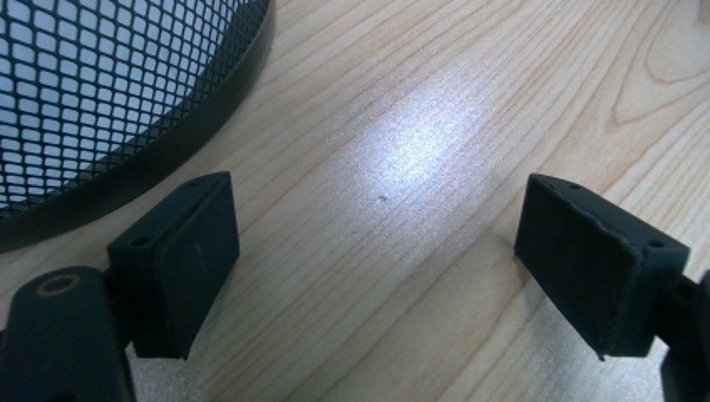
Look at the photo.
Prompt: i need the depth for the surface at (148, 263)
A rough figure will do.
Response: 6 centimeters

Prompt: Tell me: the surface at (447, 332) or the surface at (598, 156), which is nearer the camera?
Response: the surface at (447, 332)

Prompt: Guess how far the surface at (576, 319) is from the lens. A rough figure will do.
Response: 8 centimeters

